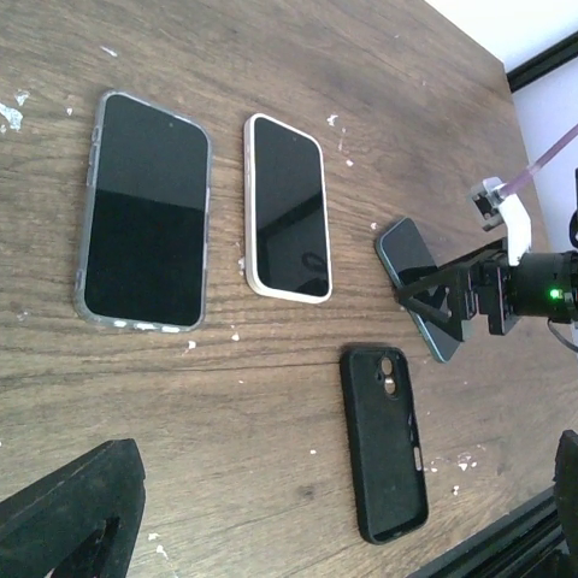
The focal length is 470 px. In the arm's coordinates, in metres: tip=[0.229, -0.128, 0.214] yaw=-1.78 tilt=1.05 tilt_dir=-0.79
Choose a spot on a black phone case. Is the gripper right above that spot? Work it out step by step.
Black phone case: pixel (387, 466)
Going straight down, the gripper lands at: (65, 475)
Gap right in the picture ≈ 0.237 m
Gap up in the picture ≈ 0.007 m
Picture right, in the arm's axes = (cos(yaw), sin(yaw)) = (cos(-1.78), sin(-1.78)) = (-0.208, -0.978)
Picture up, in the arm's axes = (-sin(yaw), cos(yaw)) = (0.978, -0.208)
Move = gap right × picture right + gap up × picture up = 0.237 × (-0.208, -0.978) + 0.007 × (0.978, -0.208) = (-0.042, -0.233) m
Target = tip + move = (0.229, -0.128) + (-0.042, -0.233) = (0.187, -0.361) m
Length of the move = √((-0.042)² + (-0.233)²) = 0.237 m
Lined up (within 0.02 m)? 0.237 ≥ 0.02, so no
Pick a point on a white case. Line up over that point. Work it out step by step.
White case: pixel (251, 247)
Going straight down, the gripper lands at: (65, 475)
Gap right in the picture ≈ 0.090 m
Gap up in the picture ≈ 0.154 m
Picture right, in the arm's axes = (cos(yaw), sin(yaw)) = (cos(-1.78), sin(-1.78)) = (-0.208, -0.978)
Picture up, in the arm's axes = (-sin(yaw), cos(yaw)) = (0.978, -0.208)
Move = gap right × picture right + gap up × picture up = 0.090 × (-0.208, -0.978) + 0.154 × (0.978, -0.208) = (0.132, -0.120) m
Target = tip + move = (0.229, -0.128) + (0.132, -0.120) = (0.361, -0.248) m
Length of the move = √(0.132² + (-0.120)²) = 0.178 m
Lined up before the move (within 0.02 m)? 0.178 ≥ 0.02, so no
